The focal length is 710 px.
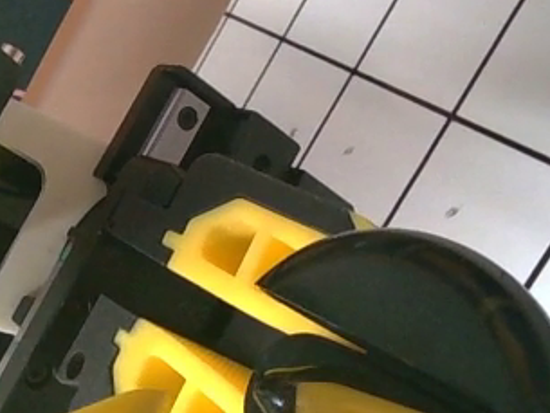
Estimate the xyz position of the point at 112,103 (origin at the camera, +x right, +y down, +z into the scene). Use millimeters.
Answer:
(-169, -107, 727)

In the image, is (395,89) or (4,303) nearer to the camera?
(4,303)

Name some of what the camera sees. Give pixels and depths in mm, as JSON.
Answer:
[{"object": "lid", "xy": [449, 316], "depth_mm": 90}]

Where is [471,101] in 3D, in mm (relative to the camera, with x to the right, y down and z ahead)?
(116, -63, 430)

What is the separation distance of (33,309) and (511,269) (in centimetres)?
28.0

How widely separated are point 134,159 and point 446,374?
0.307ft

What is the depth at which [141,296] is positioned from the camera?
0.508 ft

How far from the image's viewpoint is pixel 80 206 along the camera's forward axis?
170mm

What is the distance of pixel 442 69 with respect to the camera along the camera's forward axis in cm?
45.4

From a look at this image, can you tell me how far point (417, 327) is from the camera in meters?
0.092

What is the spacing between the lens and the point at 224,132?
180mm

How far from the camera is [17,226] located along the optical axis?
0.452 feet

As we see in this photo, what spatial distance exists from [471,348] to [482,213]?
326 millimetres

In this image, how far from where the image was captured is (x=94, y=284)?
0.156 m

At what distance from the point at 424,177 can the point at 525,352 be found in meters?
0.358

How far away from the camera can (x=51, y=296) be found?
157mm

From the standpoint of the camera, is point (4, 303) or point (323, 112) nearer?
point (4, 303)

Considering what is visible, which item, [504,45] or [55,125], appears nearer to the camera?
[55,125]
